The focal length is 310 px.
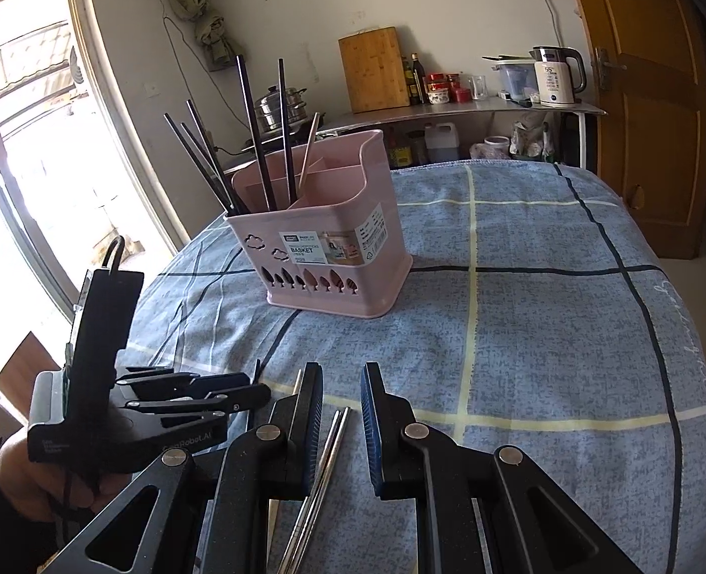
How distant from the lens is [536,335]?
0.198 meters

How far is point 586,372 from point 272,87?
1.592 metres

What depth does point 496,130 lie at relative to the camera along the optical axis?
4.195ft

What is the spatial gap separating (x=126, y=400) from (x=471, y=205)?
41.9cm

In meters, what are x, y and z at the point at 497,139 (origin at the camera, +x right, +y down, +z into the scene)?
(0.709, -0.721, 1.262)

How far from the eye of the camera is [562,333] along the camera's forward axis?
0.191 m

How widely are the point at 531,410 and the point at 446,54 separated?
1.571m

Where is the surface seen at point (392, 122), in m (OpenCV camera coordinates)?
(0.159, -0.638, 1.065)

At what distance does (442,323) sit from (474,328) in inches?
1.05

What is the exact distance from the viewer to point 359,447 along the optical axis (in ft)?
0.578

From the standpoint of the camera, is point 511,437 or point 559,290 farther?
point 559,290

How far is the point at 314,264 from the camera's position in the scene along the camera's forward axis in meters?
0.260

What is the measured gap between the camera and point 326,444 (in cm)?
18.3

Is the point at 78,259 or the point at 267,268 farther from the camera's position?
the point at 78,259

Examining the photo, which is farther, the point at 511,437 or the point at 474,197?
the point at 474,197

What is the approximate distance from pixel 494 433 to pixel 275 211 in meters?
0.228

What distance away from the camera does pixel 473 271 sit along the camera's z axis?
0.910 ft

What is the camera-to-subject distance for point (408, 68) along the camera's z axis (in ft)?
3.943

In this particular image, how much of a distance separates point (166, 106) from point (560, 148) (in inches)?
75.77

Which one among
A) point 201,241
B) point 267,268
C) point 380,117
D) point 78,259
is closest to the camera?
point 267,268

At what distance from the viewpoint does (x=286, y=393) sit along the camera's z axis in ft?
0.742

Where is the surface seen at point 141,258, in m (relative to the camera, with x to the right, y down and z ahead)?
(-2.452, -0.358, 2.959)

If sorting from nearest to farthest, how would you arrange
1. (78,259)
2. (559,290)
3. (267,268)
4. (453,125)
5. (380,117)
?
(559,290) → (267,268) → (380,117) → (453,125) → (78,259)
